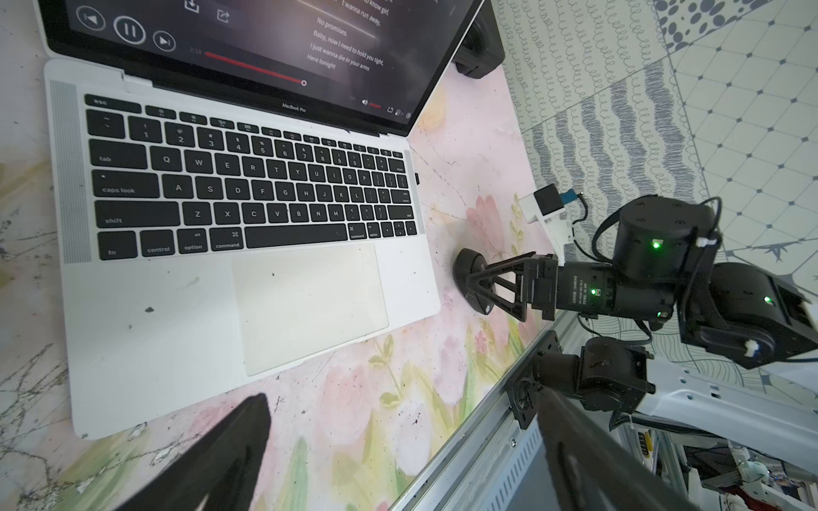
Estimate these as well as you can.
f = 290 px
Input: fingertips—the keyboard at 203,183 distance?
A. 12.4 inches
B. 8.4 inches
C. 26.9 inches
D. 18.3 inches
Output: B
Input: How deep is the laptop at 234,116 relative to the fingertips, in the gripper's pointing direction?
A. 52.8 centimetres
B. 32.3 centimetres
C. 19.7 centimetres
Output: C
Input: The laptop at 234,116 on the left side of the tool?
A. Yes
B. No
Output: A
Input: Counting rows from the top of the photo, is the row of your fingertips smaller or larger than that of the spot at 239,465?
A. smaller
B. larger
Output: A
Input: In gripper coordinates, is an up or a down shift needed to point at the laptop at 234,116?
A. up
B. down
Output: A
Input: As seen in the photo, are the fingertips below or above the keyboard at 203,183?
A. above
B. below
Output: B
